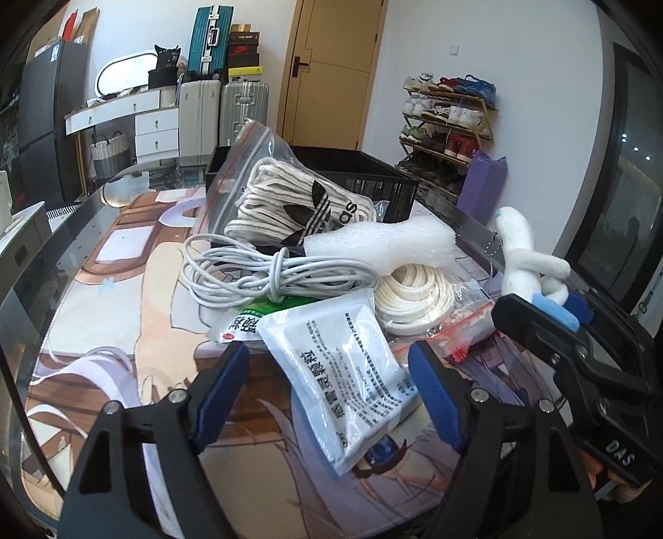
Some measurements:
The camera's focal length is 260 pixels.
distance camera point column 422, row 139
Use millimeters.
1529 millimeters
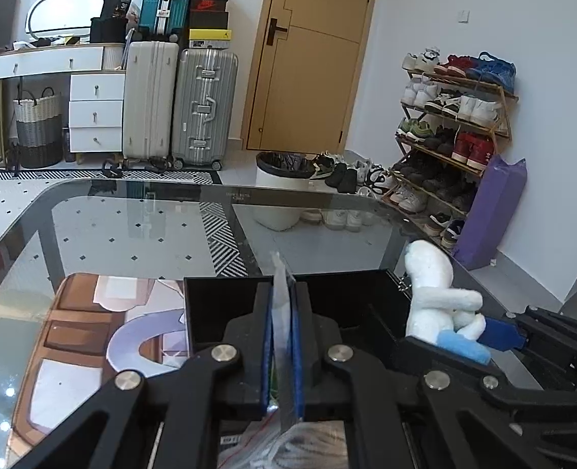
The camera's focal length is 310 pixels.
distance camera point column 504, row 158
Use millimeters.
1340 millimeters
